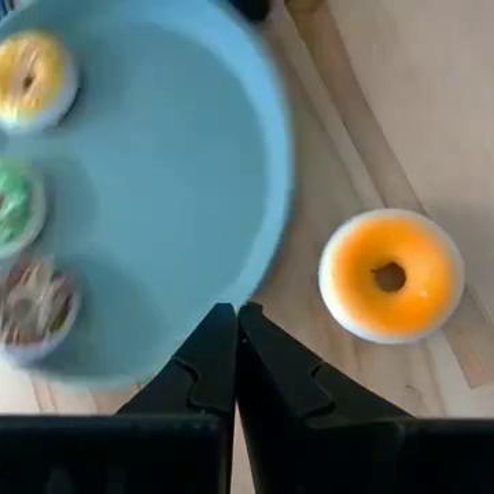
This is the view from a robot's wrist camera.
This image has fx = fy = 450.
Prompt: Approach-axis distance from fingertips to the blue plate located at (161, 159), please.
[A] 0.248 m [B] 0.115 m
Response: [B]

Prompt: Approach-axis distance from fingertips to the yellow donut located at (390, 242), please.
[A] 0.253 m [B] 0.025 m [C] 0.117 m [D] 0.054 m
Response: [D]

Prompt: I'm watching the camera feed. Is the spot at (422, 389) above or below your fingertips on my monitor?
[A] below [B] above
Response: [A]

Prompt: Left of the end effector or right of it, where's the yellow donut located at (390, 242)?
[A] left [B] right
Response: [B]

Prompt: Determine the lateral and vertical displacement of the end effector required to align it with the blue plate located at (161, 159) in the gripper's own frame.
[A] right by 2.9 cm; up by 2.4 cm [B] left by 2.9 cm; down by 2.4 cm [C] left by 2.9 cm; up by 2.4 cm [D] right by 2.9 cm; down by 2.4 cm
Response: [C]

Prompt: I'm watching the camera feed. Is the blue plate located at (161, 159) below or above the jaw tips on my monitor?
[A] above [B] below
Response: [A]

